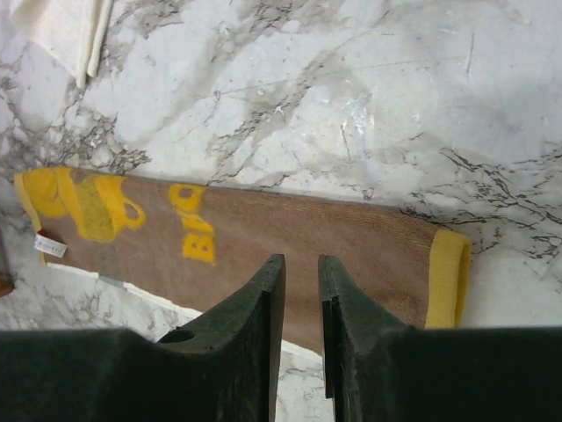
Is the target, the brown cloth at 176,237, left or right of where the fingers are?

Left, as far as I can tell.

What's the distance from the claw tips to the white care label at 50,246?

Distance is 43.9 cm.

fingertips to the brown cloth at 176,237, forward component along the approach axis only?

11.4 cm or so.

